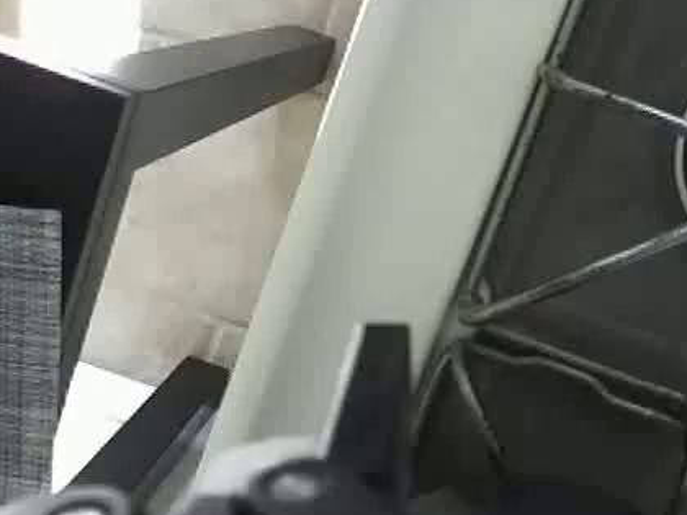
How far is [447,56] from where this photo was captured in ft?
1.524

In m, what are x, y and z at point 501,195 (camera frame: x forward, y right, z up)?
(0.473, 0.063, 0.025)

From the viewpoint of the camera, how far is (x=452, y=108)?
46.9 cm

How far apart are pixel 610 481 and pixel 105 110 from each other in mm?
259

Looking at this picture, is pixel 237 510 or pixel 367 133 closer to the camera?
pixel 237 510

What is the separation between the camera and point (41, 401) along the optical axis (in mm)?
526

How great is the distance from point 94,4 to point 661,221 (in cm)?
91.9

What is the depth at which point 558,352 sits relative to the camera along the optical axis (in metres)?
0.488

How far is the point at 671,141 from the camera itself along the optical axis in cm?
45.9

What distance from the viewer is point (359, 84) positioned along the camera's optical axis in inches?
18.22

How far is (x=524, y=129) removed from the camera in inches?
18.30

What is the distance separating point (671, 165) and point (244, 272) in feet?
2.810

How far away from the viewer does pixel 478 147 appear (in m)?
0.471

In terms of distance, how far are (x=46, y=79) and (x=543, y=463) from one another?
0.257 m

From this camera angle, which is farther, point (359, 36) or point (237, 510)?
point (359, 36)

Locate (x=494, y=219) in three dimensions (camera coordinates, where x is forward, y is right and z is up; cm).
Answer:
(47.5, 6.1, 1.5)

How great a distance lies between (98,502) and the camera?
11.2 cm

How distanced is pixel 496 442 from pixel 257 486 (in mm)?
396

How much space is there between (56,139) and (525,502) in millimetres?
240

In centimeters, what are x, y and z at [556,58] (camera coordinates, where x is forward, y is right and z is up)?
(45.5, 8.2, 7.7)

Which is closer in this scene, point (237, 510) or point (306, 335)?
point (237, 510)
